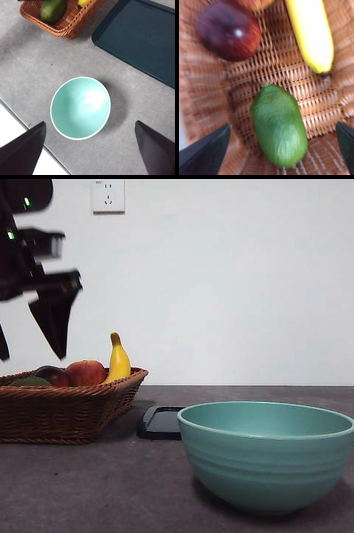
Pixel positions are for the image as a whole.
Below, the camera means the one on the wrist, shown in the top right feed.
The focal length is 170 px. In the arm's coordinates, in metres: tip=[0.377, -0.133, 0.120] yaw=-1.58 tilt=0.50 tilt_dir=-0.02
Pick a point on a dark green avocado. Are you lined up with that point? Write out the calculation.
Dark green avocado: pixel (279, 125)
Spot straight below the gripper: (284, 124)
Error right in the picture ≈ -0.005 m
Error up in the picture ≈ -0.002 m
Picture right, in the arm's axes = (cos(yaw), sin(yaw)) = (cos(-1.58), sin(-1.58)) = (-0.009, -1.000)
Picture up, in the arm's axes = (-sin(yaw), cos(yaw)) = (1.000, -0.009)
Move = error right × picture right + error up × picture up = -0.005 × (-0.009, -1.000) + (-0.002) × (1.000, -0.009) = (-0.002, 0.005) m
Goal = tip + move = (0.377, -0.133) + (-0.002, 0.005) = (0.375, -0.128) m
Distance to move = √((-0.002)² + 0.005²) = 0.005 m
Lined up (within 0.02 m)? 0.005 < 0.02, so yes
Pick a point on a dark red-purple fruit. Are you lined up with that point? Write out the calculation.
Dark red-purple fruit: pixel (229, 30)
Spot straight below the gripper: (284, 124)
Error right in the picture ≈ -0.054 m
Error up in the picture ≈ 0.089 m
Picture right, in the arm's axes = (cos(yaw), sin(yaw)) = (cos(-1.58), sin(-1.58)) = (-0.009, -1.000)
Picture up, in the arm's axes = (-sin(yaw), cos(yaw)) = (1.000, -0.009)
Move = error right × picture right + error up × picture up = -0.054 × (-0.009, -1.000) + 0.089 × (1.000, -0.009) = (0.089, 0.053) m
Goal = tip + move = (0.377, -0.133) + (0.089, 0.053) = (0.466, -0.080) m
Distance to move = √(0.089² + 0.053²) = 0.104 m
Lined up (within 0.02 m)? 0.104 ≥ 0.02, so no
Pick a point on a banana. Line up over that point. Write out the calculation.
Banana: pixel (311, 32)
Spot straight below the gripper: (284, 124)
Error right in the picture ≈ 0.029 m
Error up in the picture ≈ 0.097 m
Picture right, in the arm's axes = (cos(yaw), sin(yaw)) = (cos(-1.58), sin(-1.58)) = (-0.009, -1.000)
Picture up, in the arm's axes = (-sin(yaw), cos(yaw)) = (1.000, -0.009)
Move = error right × picture right + error up × picture up = 0.029 × (-0.009, -1.000) + 0.097 × (1.000, -0.009) = (0.097, -0.030) m
Goal = tip + move = (0.377, -0.133) + (0.097, -0.030) = (0.474, -0.163) m
Distance to move = √(0.097² + (-0.030)²) = 0.102 m
Lined up before moving (within 0.02 m)? 0.102 ≥ 0.02, so no
